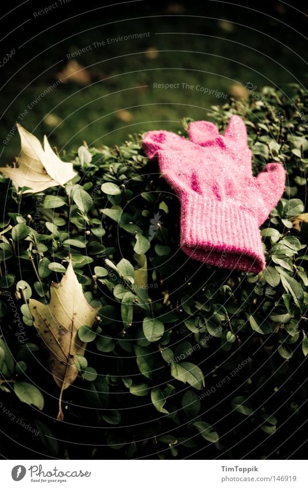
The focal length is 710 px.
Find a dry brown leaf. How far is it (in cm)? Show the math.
Position in the image: (63, 328)
Edges: (60, 419), (70, 262)
Size in the image = √((70 − 60)² + (419 − 262)²) = 157 px
Physical size ≈ 12.2 cm
Depth = focal length × physical size / size in the image = 710 × 12.2 / 157 = 55.2 cm
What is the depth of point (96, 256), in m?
0.59
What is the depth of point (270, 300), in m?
0.59
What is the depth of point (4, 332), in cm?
56.9
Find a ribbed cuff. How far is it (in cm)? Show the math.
Position in the image: (220, 233)
Edges: (181, 204), (265, 264)
Size in the image = √((265 − 181)² + (264 − 204)²) = 103 px
Physical size ≈ 8.7 cm
Depth = focal length × physical size / size in the image = 710 × 8.7 / 103 = 60.0 cm
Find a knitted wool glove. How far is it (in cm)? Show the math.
Position in the image: (218, 192)
Edges: (189, 126), (255, 272)
Size in the image = √((255 − 189)² + (272 − 126)²) = 160 px
Physical size ≈ 14.5 cm
Depth = focal length × physical size / size in the image = 710 × 14.5 / 160 = 64.3 cm
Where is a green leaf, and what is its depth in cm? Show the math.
Position in the image: (127, 308)
Edges: (126, 326), (128, 291)
Size in the image = √((128 − 126)² + (326 − 291)²) = 35 px
Physical size ≈ 2.7 cm
Depth = focal length × physical size / size in the image = 710 × 2.7 / 35 = 54.8 cm
